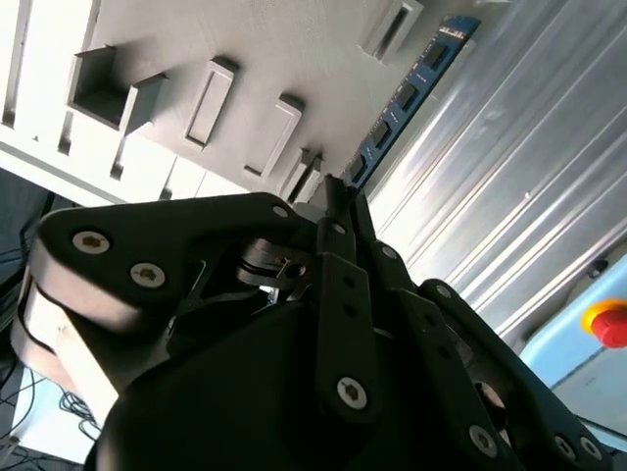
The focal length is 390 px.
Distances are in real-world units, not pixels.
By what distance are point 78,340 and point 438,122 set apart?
0.818ft

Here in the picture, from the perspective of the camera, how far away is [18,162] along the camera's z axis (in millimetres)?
293

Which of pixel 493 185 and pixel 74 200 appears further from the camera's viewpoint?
pixel 74 200

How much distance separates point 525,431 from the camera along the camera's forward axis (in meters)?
0.088

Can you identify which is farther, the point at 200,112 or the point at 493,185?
the point at 493,185

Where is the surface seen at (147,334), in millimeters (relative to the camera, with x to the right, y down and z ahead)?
(-31, 19, 73)

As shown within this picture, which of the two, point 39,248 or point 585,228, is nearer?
point 39,248

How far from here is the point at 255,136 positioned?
0.871 feet

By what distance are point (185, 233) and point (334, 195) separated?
0.245 ft

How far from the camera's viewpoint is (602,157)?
0.270 meters

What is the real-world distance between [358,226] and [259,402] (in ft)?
0.282

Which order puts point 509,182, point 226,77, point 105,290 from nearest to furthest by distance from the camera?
1. point 105,290
2. point 226,77
3. point 509,182

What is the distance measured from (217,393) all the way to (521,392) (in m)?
0.075

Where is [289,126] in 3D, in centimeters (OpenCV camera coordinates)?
(-1.5, -6.9, 25.2)

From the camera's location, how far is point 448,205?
0.968 feet

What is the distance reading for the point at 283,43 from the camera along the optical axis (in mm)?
237

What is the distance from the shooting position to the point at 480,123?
262mm

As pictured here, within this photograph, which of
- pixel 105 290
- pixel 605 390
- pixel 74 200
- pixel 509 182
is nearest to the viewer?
pixel 105 290

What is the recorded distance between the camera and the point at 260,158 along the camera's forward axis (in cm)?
26.9

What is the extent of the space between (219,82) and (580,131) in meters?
0.243

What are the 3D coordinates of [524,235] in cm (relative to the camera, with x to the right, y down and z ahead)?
(16.8, 0.2, 30.5)

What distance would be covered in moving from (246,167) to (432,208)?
0.468 feet

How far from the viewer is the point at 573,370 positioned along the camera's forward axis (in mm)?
333
